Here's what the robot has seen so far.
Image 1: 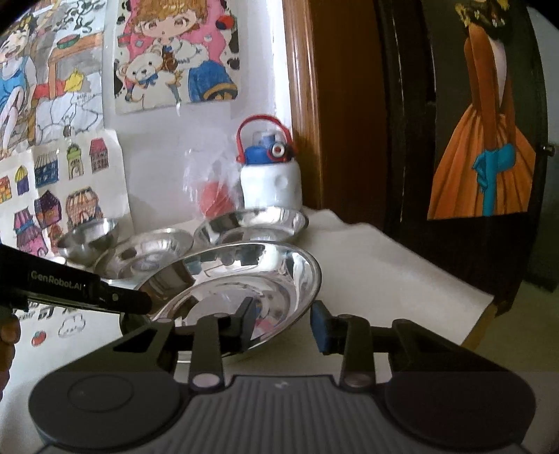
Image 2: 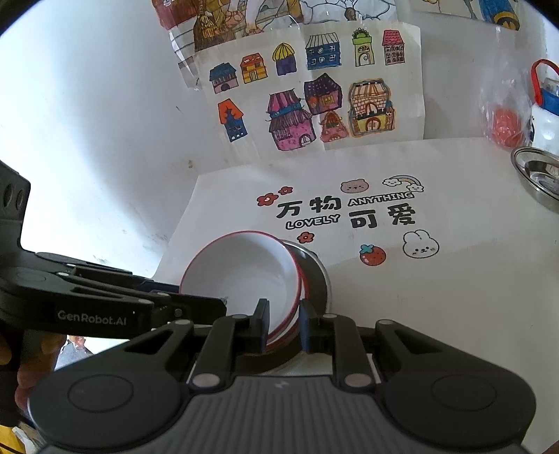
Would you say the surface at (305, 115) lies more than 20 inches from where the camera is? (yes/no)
No
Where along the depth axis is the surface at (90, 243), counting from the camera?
About 28.0 inches
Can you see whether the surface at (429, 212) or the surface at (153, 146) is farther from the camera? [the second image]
The surface at (153, 146)
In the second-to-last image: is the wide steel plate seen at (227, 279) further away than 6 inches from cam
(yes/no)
Yes
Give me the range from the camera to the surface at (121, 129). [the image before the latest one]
About 15.0 inches
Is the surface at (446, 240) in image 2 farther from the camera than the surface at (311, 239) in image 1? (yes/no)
No
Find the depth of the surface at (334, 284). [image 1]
About 10.6 inches
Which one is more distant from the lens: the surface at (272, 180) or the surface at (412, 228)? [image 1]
The surface at (412, 228)
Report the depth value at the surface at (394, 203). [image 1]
About 24.2 inches
